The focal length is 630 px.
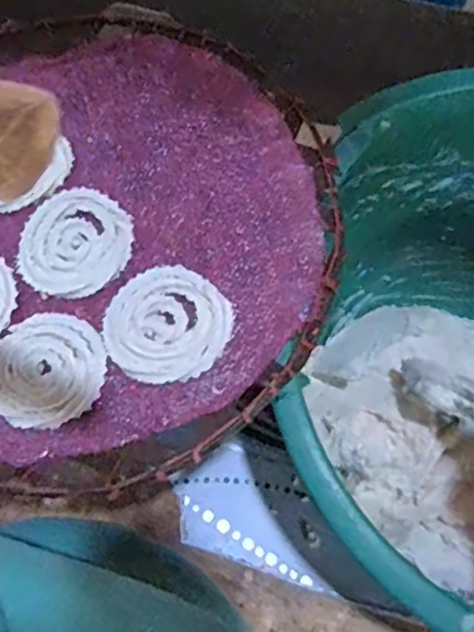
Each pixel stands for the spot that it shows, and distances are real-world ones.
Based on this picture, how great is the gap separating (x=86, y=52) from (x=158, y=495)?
1.310ft

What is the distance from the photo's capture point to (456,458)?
1.854ft

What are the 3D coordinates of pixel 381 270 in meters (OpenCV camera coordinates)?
(0.152, -0.049, 0.666)

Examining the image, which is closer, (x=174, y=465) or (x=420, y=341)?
(x=174, y=465)

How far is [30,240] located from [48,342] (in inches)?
3.26

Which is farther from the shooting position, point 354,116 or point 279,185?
point 354,116

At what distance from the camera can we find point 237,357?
41.6cm

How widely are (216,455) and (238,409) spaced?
0.215m

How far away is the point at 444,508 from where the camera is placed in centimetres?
55.4

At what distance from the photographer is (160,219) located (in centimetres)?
45.5

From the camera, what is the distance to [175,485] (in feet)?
1.945

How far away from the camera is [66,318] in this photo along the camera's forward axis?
0.423m

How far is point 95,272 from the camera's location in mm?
438

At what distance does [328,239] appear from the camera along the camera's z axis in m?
0.442

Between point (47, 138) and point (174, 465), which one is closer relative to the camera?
point (47, 138)

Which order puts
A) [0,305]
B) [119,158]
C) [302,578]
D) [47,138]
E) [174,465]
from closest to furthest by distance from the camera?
[47,138]
[174,465]
[0,305]
[119,158]
[302,578]

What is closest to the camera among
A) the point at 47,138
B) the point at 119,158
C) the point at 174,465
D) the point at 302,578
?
the point at 47,138

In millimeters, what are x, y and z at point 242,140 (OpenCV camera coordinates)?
(4, -136, 480)

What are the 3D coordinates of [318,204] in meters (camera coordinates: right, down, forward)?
(0.059, -0.081, 0.454)

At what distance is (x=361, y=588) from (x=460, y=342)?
235 mm

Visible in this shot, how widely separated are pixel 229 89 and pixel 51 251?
0.194m

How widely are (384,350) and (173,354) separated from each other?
0.809 feet

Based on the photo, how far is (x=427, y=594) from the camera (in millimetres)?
388
